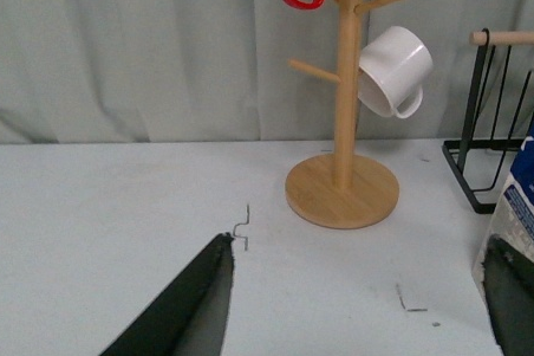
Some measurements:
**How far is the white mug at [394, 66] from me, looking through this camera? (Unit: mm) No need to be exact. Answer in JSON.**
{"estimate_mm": 450}

